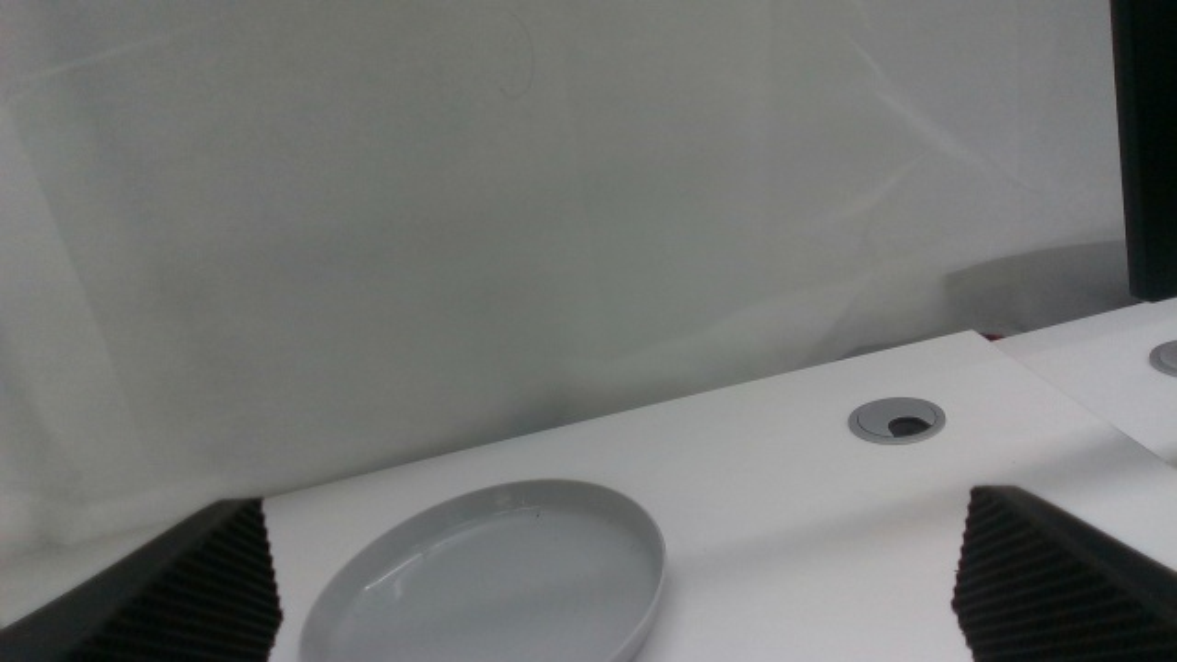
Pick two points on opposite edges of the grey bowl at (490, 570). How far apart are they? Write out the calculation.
True size ≈ 18.1 cm
Edges: (341, 570), (662, 570)
Apparent size = 662 - 341 = 321 px
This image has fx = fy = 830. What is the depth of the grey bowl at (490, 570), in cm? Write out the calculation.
Depth = focal length · true size / apparent size = 830 · 18.1 / 321 = 46.8 cm
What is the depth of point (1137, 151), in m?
0.40
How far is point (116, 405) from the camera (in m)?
0.59
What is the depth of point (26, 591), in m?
0.57
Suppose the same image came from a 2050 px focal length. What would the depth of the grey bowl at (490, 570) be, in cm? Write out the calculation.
Depth = focal length · true size / apparent size = 2050 · 18.1 / 321 = 115.6 cm
